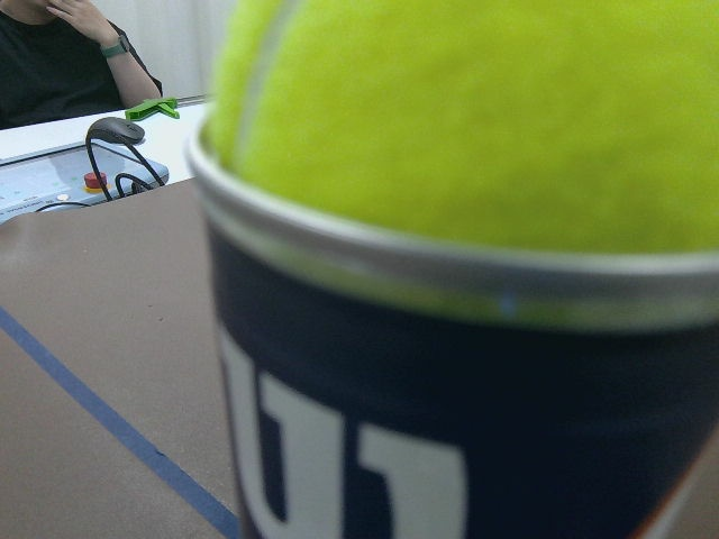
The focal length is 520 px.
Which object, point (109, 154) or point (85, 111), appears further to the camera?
point (85, 111)

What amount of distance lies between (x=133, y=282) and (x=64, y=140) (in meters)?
0.737

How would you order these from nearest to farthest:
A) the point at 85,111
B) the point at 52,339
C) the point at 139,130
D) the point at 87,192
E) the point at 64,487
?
the point at 64,487 → the point at 52,339 → the point at 87,192 → the point at 139,130 → the point at 85,111

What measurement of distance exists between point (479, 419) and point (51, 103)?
5.019 ft

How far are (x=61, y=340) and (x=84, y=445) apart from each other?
0.101 meters

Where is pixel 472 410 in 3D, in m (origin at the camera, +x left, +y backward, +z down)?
(-0.022, -0.103, 0.027)

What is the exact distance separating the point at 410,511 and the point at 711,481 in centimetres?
27.2

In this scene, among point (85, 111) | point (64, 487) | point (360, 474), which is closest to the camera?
point (360, 474)

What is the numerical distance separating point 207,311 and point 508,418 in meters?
0.318

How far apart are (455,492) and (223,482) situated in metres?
0.198

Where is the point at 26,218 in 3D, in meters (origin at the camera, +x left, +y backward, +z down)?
(0.312, -0.487, -0.050)

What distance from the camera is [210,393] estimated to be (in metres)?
0.317

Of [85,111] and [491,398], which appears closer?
[491,398]

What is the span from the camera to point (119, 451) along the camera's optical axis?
27.6cm

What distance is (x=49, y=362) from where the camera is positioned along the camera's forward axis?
33.0cm

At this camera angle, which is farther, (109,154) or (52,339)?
(109,154)

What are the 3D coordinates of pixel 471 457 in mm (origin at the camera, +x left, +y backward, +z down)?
(-22, -101, 36)

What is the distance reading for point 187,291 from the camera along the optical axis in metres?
0.409

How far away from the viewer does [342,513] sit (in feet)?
0.329

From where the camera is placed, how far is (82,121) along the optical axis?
1111 millimetres

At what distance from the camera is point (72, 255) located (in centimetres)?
44.3

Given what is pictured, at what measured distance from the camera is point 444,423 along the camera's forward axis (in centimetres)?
10.2

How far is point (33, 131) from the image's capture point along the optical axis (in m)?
1.034
